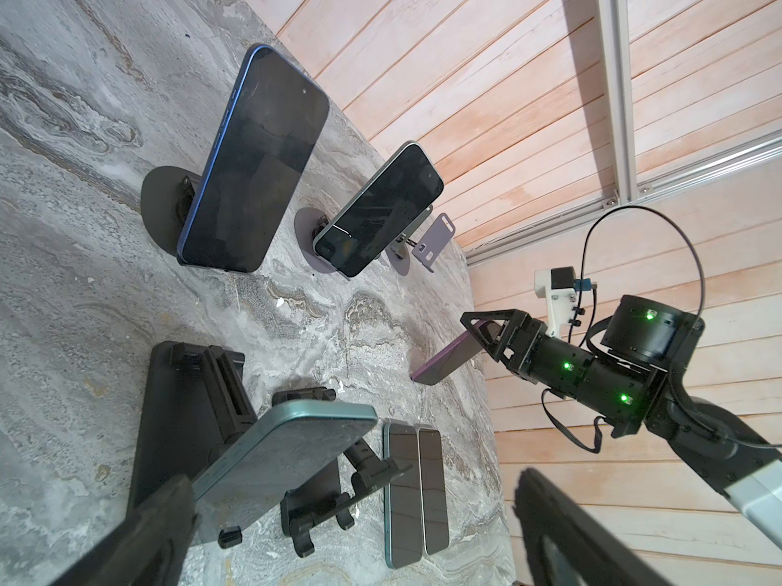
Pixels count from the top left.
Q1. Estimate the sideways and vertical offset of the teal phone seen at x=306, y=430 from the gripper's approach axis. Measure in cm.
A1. 2.2 cm to the left, 2.7 cm down

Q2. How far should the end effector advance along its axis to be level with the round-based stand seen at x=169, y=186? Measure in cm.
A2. about 22.0 cm

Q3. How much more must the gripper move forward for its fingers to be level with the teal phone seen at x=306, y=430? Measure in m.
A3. about 0.044 m

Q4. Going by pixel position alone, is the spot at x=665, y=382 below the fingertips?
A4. no

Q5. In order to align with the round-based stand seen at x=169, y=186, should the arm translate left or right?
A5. left

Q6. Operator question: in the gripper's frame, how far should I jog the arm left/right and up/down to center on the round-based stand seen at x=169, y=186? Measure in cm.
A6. 15.3 cm to the left, 4.4 cm up

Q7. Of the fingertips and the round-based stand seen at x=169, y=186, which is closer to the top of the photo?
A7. the round-based stand seen at x=169, y=186

